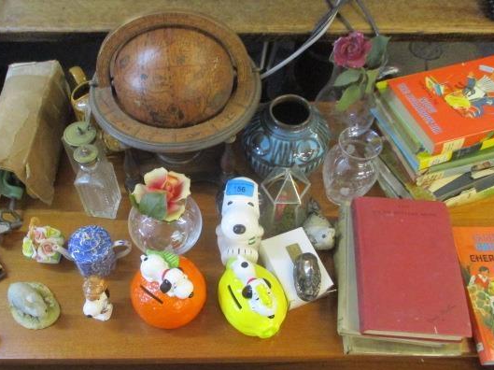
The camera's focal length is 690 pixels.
Input: Figure out the length of the red hardback book at 407,270. Give it in m.
Output: 0.207 meters
Input: Does a 0.037 meters opening suffice to grasp the small white animal figurine at 239,220 across its width?
Output: nope
Input: Please work out how wide the blue ceramic vase at 286,136 is. Give it in m.
Output: 0.133 meters
Input: the red hardback book at 407,270, width
Give it in m.
Output: 0.145 meters
Input: width of the carved wooden globe stand at 175,93, in m?
Output: 0.256 meters
